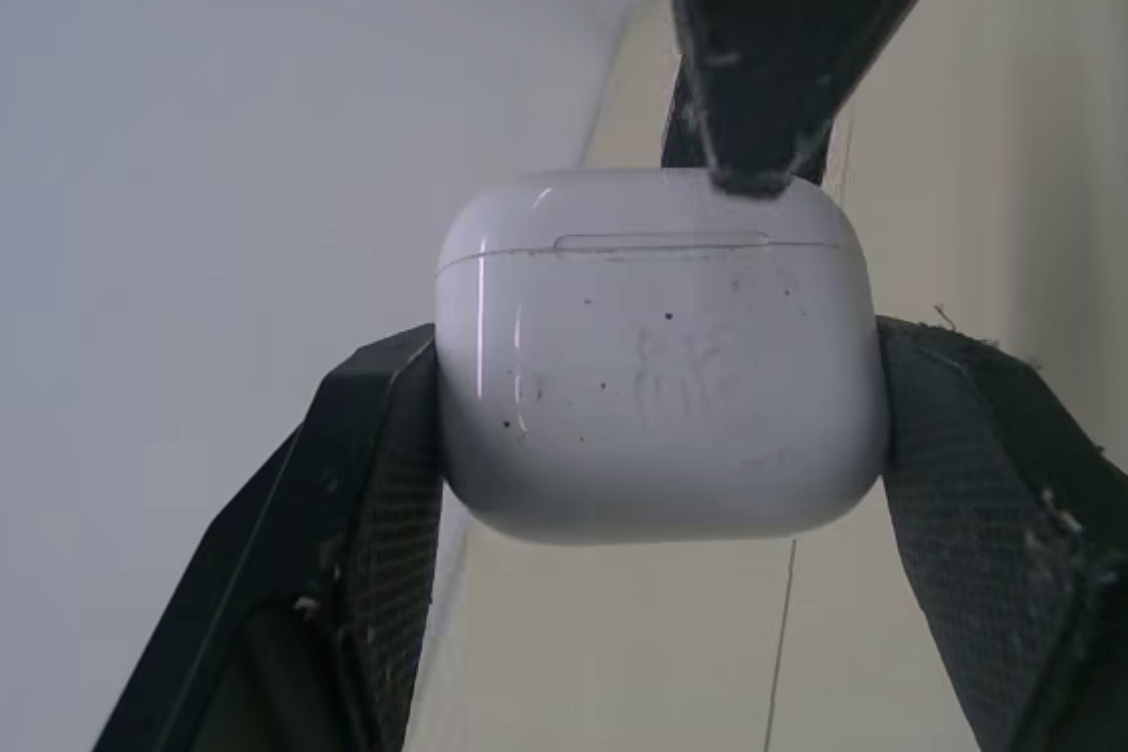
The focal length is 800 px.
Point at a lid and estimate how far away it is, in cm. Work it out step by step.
Pixel: (571, 209)
Endpoints: (453, 223), (830, 202)
Size in the image = sqrt((830 - 453)**2 + (223 - 202)**2) = 378 px
Real size ~ 4.4 cm
Distance = focal length * real size / size in the image = 800 * 4.4 / 378 = 9.3 cm
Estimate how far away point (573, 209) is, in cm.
9.1
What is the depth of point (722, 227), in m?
0.09
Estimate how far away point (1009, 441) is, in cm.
6.7
